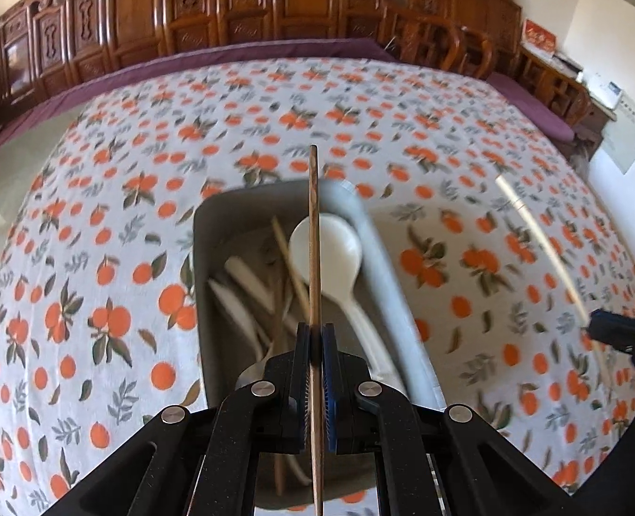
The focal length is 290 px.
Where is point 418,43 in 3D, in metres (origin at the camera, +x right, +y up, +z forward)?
(0.339, 0.722, 0.737)

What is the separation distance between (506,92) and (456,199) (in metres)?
0.99

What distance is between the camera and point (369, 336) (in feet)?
0.61

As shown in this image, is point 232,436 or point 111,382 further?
point 111,382

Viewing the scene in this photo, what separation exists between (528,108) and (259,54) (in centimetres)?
101.6

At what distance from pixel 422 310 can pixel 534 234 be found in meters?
0.21

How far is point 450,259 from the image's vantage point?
255 millimetres

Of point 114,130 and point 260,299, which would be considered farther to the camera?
point 114,130

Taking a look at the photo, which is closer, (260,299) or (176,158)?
(260,299)

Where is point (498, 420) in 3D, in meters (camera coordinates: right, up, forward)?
(0.147, -0.131, 0.173)

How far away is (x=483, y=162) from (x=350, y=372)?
0.39 meters

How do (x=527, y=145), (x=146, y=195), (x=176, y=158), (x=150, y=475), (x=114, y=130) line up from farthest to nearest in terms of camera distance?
(x=527, y=145) > (x=114, y=130) > (x=176, y=158) > (x=146, y=195) > (x=150, y=475)

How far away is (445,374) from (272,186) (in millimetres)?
197

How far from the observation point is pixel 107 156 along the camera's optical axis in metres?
0.31

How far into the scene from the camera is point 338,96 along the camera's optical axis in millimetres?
412

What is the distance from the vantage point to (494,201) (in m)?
0.31

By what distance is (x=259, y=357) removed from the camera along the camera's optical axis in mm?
179

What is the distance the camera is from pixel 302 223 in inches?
8.78

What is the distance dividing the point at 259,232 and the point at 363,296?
0.10 meters

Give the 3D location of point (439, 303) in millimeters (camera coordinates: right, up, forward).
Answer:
(103, -39, 229)

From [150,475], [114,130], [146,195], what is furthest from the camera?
[114,130]

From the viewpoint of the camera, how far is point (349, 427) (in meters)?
0.07

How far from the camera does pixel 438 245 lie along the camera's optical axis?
0.26 metres
